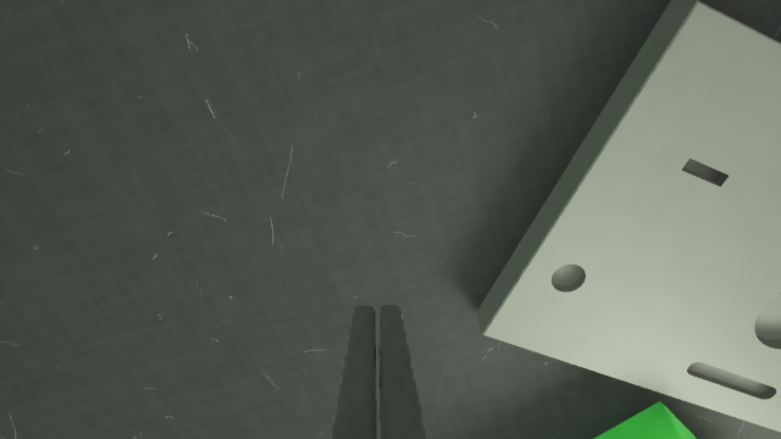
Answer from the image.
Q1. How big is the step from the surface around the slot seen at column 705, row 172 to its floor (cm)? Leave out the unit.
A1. 0.5

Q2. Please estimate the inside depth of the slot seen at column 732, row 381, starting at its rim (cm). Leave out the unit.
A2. 0.3

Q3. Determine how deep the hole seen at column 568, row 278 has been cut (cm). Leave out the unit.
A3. 0.4

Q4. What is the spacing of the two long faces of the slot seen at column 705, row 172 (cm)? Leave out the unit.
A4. 0.4

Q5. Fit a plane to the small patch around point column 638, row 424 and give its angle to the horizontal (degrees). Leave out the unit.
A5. 90

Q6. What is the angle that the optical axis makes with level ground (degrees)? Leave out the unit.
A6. 61

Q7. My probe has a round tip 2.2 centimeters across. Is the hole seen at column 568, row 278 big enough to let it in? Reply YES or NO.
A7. NO

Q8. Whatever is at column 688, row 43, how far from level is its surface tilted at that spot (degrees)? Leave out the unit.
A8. 0

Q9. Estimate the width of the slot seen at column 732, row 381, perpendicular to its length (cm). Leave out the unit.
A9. 0.7

